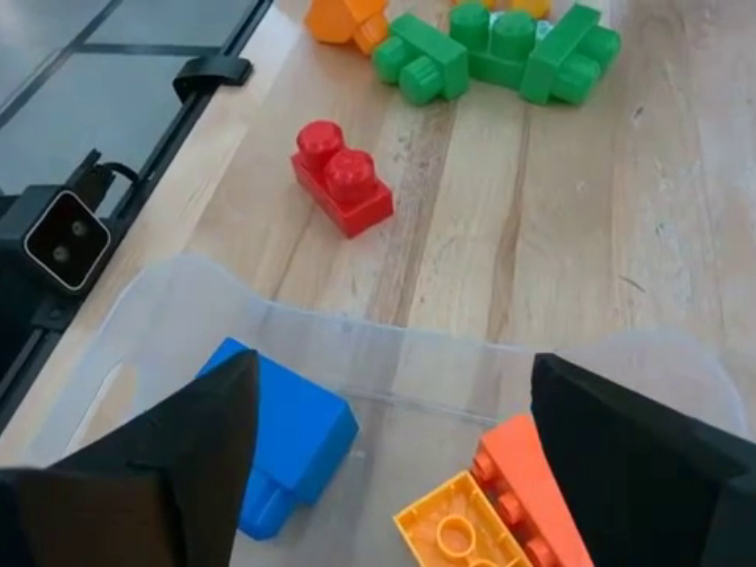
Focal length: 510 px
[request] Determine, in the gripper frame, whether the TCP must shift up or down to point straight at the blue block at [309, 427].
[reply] down
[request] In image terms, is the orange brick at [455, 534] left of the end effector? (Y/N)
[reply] N
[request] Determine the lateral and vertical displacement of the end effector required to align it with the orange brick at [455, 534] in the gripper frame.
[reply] 2.5 cm right, then 8.5 cm down
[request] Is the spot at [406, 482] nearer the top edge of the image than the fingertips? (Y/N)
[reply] N
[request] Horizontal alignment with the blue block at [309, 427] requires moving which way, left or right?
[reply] left
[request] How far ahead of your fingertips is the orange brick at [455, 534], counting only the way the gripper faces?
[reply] 3.7 cm
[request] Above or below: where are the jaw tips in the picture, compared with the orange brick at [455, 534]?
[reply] above
